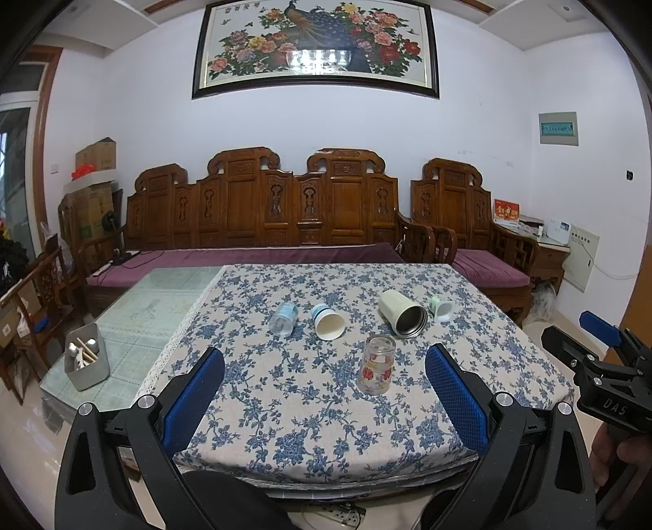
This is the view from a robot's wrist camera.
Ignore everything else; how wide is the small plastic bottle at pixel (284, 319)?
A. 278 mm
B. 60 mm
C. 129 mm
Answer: B
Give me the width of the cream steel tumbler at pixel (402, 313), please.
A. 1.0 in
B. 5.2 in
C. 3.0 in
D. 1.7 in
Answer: C
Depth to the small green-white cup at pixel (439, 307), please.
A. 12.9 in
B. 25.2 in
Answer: B
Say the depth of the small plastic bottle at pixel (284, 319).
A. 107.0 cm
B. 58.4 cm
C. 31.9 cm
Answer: B
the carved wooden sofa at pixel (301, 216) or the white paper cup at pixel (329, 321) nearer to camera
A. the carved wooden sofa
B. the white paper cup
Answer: B
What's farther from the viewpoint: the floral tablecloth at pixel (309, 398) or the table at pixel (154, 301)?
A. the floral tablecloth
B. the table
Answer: B
